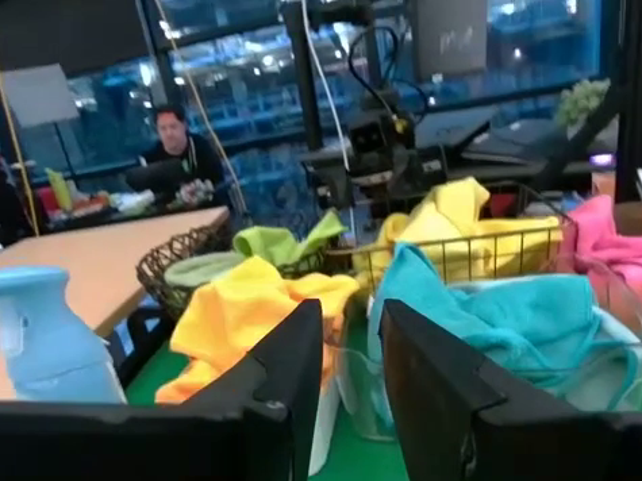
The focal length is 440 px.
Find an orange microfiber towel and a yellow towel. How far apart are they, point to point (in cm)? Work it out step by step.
Orange microfiber towel: pixel (245, 303), depth ≈ 36.8 cm
Yellow towel: pixel (479, 249), depth ≈ 51.6 cm
Offset across the image ≈ 26.1 cm
Depth offset = 51.6 − 36.8 = 14.8 cm
Distance = √(offset across the image² + depth offset²) = √(26.1² + 14.8²) = 30.0 cm
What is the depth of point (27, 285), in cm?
24.7
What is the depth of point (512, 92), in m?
3.168
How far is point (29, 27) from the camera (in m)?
3.273
